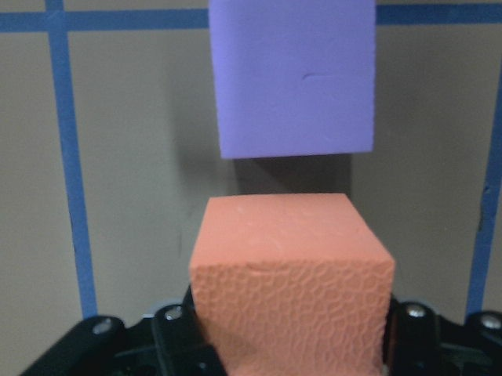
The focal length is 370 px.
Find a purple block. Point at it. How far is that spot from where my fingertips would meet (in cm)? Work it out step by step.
Where the fingertips would meet: at (283, 275), depth ≈ 15.9 cm
Purple block: at (294, 78), depth ≈ 13.7 cm
Ahead = object depth − fingertip depth = 13.7 − 15.9 = -2.2 cm
Right of the fingertips ≈ 0.2 cm
Down from the fingertips ≈ -7.9 cm
Distance = √(ahead² + right² + down²) = √((-2.2)² + 0.2² + (-7.9)²) = 8.2 cm
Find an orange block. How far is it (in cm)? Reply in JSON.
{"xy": [290, 274], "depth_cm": 10.6}
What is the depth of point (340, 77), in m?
0.14
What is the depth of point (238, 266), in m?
0.10
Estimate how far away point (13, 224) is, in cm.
21.7
